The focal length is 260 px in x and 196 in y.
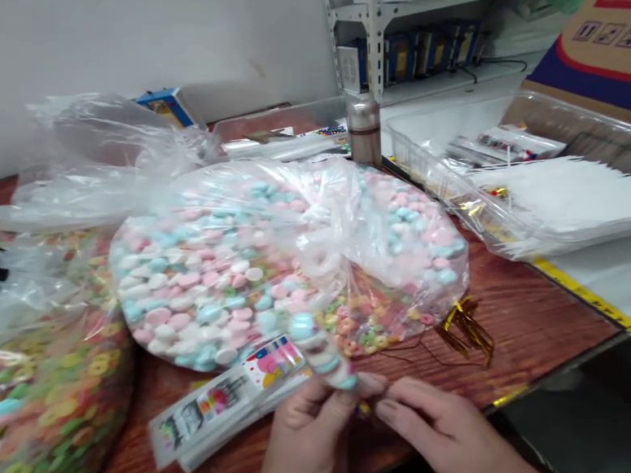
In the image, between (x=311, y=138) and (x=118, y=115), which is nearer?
(x=118, y=115)

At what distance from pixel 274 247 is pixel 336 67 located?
99.5 centimetres

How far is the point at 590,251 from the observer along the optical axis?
0.350 meters

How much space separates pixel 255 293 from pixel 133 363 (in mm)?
183

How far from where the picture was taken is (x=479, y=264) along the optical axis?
375 mm

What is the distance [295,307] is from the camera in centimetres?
38.0

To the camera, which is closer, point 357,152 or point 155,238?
point 155,238

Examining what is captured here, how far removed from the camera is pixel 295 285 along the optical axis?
0.396 m

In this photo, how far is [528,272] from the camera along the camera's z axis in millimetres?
353

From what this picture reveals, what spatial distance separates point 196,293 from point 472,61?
4.475 ft

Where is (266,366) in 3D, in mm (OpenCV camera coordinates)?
(-53, 193, 311)

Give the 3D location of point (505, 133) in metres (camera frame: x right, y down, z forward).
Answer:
(0.416, -0.297, 0.507)

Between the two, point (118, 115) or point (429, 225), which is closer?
point (429, 225)

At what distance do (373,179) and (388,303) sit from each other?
281 millimetres

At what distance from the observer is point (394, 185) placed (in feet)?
1.534

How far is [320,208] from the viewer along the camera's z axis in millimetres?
411

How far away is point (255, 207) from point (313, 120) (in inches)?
24.53

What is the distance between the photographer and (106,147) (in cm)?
55.0

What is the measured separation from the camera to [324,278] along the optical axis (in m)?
0.364

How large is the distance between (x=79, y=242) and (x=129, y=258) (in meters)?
0.109

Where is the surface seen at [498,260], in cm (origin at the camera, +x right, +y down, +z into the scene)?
(27.6, 4.8, 37.0)
